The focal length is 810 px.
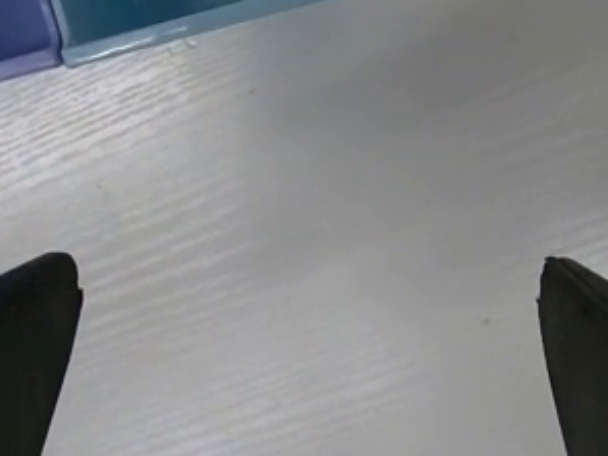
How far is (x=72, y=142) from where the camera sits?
0.261 metres

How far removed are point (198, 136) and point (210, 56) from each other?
26mm

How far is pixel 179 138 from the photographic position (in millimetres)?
258

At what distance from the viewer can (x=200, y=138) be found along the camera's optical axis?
258 mm

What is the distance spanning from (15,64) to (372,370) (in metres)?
0.156

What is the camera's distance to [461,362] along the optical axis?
274mm

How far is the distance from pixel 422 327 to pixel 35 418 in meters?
0.160

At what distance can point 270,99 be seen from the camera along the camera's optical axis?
25.3 cm

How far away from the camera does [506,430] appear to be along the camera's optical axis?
0.280 metres

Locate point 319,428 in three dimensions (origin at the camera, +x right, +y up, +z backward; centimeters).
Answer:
(0.6, -6.9, -28.4)

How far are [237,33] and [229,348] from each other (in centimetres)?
10.5

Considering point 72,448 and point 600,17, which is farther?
point 72,448

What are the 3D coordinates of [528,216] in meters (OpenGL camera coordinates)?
(0.073, 0.004, -0.259)

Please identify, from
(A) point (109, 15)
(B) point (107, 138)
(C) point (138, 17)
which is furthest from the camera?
(B) point (107, 138)

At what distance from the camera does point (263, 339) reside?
0.276 m

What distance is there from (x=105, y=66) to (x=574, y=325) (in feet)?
0.581

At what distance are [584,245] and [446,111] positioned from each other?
0.209 ft

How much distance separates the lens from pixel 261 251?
10.52 inches

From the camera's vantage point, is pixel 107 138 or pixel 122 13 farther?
pixel 107 138

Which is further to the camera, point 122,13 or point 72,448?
point 72,448

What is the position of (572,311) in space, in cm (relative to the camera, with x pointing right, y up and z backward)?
(4.3, -1.3, -12.8)

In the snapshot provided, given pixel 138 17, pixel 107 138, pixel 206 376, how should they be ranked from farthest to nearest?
1. pixel 206 376
2. pixel 107 138
3. pixel 138 17

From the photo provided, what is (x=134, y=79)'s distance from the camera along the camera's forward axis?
254 millimetres
